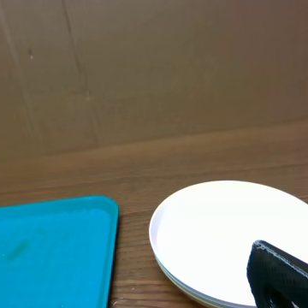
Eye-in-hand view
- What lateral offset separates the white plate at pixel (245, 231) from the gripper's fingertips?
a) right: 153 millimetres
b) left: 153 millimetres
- a)
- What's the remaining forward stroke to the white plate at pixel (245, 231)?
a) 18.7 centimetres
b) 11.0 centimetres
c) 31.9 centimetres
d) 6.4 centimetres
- a)
